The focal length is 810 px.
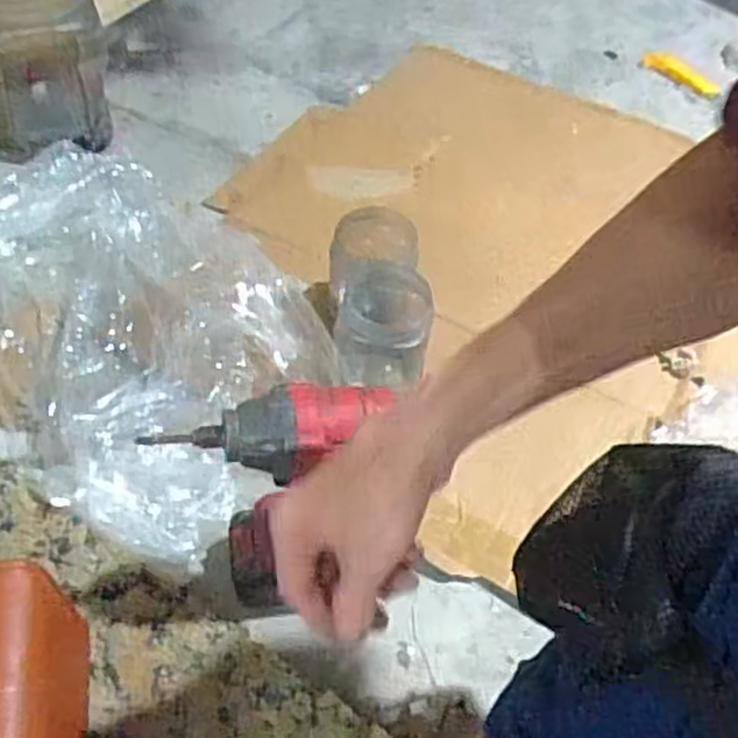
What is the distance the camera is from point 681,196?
0.410m

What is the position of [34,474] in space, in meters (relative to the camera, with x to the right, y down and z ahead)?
(-0.332, 0.104, 0.782)

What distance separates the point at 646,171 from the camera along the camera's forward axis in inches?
46.82

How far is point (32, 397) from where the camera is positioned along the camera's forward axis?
83.6 centimetres

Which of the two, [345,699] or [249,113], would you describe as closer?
[345,699]

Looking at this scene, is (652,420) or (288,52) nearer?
(652,420)

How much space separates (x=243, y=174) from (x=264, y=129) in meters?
0.114

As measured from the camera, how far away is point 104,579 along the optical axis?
2.280ft

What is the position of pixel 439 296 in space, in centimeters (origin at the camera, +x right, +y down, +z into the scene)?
(8.5, -8.8, 99.9)

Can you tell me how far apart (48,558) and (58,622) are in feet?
0.575

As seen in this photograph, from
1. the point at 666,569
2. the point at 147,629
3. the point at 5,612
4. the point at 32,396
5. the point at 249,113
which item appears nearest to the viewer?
the point at 666,569

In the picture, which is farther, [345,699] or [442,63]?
[442,63]

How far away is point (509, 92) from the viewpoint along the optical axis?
4.308 feet

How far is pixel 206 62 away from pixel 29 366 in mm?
683

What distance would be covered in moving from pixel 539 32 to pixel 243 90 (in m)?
0.528

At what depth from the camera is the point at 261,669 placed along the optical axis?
0.663 m

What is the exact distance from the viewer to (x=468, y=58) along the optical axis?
4.415ft

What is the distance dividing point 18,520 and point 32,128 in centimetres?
60.8

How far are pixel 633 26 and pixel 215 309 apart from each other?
1.042 meters

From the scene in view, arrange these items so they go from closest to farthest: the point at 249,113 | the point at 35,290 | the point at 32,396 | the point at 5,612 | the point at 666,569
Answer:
the point at 666,569, the point at 5,612, the point at 32,396, the point at 35,290, the point at 249,113

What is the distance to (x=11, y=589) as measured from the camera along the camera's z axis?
1.661 ft

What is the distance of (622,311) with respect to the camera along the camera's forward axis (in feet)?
1.353

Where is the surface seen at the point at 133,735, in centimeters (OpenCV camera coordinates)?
(-18.4, 28.7, 61.0)
